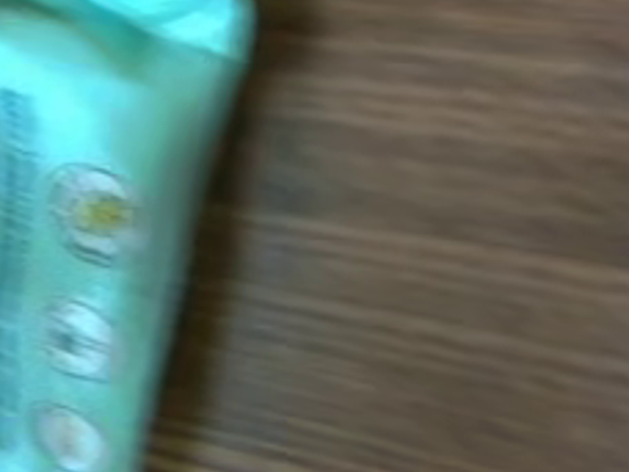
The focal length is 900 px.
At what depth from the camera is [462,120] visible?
0.112 m

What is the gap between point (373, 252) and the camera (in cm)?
12.4

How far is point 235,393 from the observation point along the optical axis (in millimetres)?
143

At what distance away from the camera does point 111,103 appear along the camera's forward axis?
3.89 inches

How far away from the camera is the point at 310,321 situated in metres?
0.132

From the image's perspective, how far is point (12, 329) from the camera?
11.7 centimetres

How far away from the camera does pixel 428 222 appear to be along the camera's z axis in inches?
4.72

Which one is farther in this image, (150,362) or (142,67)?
(150,362)

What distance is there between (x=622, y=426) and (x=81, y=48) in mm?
85

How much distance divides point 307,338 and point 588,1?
5.9 cm

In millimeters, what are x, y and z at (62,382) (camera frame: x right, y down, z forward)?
(-34, 20, 119)

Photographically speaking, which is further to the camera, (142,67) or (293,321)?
(293,321)

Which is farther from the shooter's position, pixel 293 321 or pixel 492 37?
pixel 293 321

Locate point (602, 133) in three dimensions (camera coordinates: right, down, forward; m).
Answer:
(0.031, -0.012, 0.109)

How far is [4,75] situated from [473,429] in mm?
82

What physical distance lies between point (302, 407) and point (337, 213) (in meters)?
0.035

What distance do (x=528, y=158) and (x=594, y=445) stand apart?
0.142 feet

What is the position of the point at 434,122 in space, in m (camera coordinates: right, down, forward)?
(0.014, -0.014, 0.113)

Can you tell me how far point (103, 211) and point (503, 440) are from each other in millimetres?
67

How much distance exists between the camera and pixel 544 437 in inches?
5.25

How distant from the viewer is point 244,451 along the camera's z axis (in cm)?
14.9
